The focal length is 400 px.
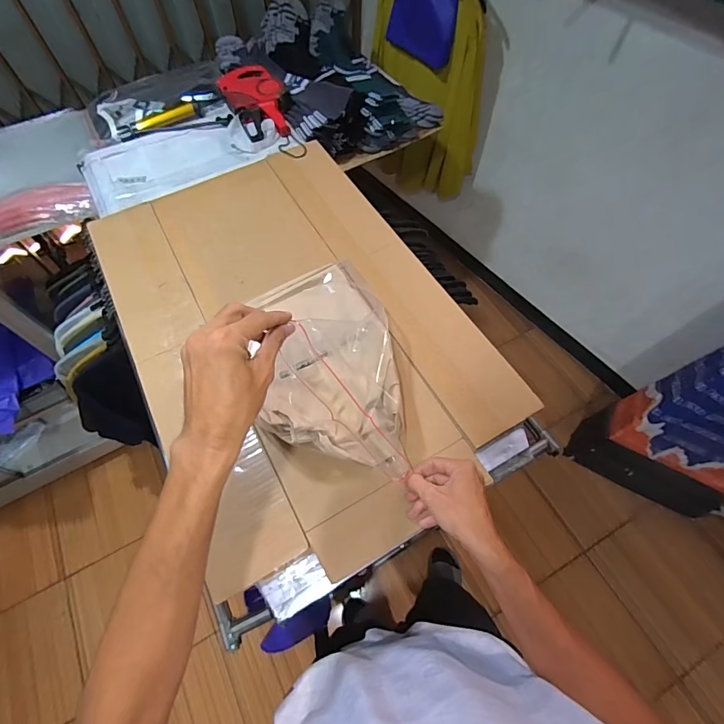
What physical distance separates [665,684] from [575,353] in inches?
43.67

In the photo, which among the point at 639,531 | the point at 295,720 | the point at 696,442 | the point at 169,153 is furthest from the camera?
the point at 639,531

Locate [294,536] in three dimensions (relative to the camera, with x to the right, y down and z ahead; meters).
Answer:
(-0.087, 0.223, 0.514)

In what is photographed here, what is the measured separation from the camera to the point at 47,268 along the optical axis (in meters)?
1.22

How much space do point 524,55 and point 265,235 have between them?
1.23m

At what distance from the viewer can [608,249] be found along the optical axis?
1451 mm

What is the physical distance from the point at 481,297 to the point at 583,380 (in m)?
0.57

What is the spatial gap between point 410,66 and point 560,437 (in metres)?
1.52

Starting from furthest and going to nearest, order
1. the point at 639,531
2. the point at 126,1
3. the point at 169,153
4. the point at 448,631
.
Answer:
1. the point at 126,1
2. the point at 639,531
3. the point at 169,153
4. the point at 448,631

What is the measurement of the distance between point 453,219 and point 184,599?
1.86 metres

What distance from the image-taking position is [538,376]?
1723 mm

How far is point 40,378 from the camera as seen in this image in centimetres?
114.2

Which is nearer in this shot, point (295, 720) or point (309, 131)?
point (295, 720)

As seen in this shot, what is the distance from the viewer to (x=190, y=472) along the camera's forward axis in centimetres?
33.2

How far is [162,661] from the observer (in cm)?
31.5

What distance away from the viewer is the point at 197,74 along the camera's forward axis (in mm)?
1054

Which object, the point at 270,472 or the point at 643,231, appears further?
the point at 643,231

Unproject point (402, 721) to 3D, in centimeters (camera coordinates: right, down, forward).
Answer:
(3.4, 30.3, 33.9)

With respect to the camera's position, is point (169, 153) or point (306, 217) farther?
point (169, 153)

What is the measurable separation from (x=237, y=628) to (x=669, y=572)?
146.5 centimetres

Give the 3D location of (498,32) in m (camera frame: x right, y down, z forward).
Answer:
(0.470, -1.136, 1.384)

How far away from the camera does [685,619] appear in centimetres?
129.2

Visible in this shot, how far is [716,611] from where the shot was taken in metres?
1.29
